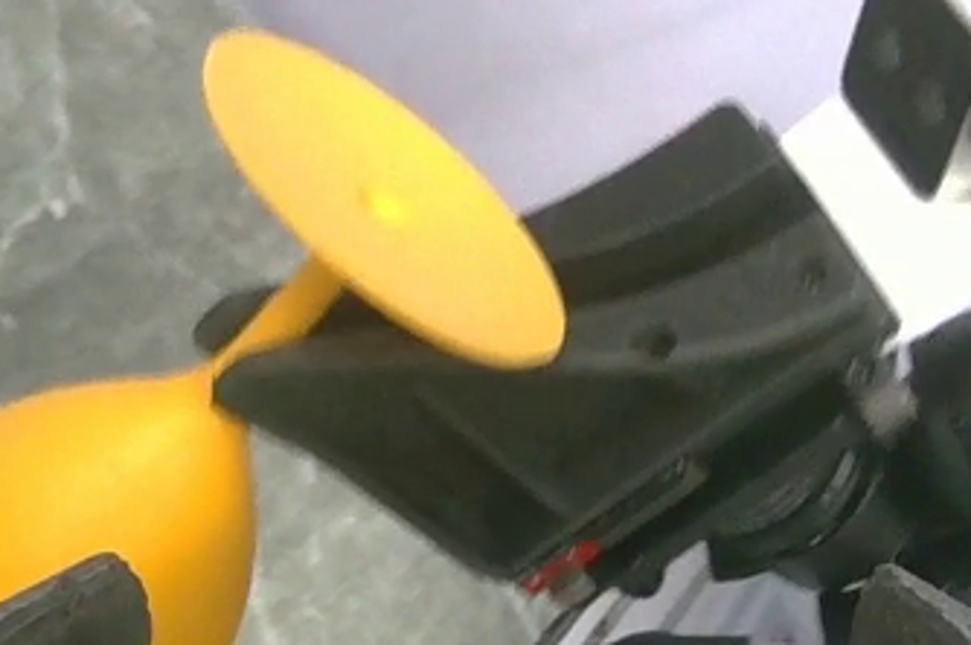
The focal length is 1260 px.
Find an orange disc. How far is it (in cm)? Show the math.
Position in the image: (399, 219)
Opposite edges: (210, 49), (554, 354)
Span in pixels = √((554 - 210)² + (354 - 49)²) = 460 px
Physical span ≈ 7.3 cm
Distance from the camera = focal length · physical span / span in pixels = 1260 · 7.3 / 460 = 20.0 cm
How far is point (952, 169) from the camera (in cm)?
25.1
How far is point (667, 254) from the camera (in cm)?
25.6
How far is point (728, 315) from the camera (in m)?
0.242
